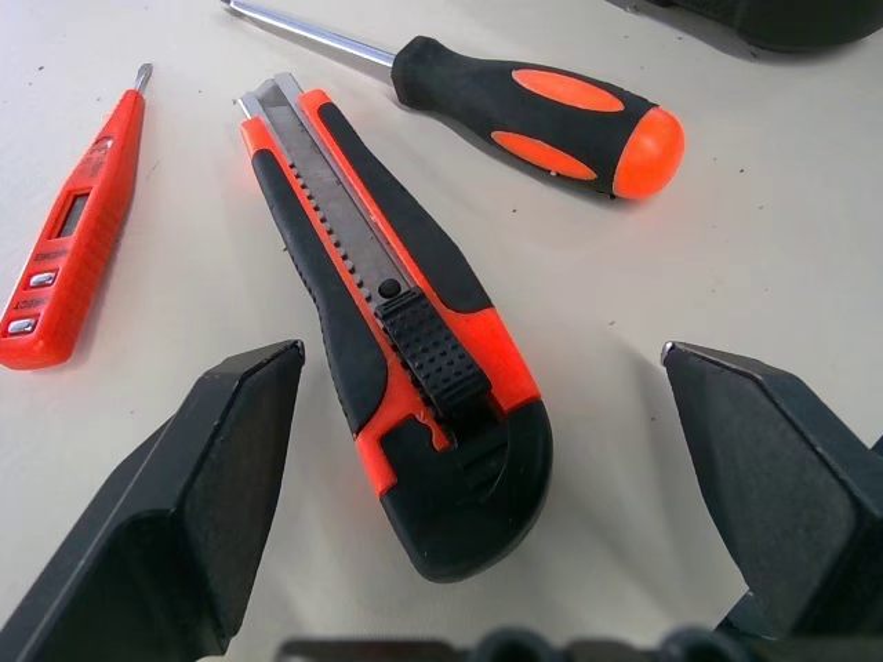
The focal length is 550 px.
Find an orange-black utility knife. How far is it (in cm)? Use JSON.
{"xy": [433, 382], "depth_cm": 9.6}
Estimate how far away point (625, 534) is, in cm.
9.7
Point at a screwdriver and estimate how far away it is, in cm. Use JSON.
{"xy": [42, 323], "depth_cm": 12.0}
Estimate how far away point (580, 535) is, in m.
0.10
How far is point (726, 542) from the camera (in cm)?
8.0
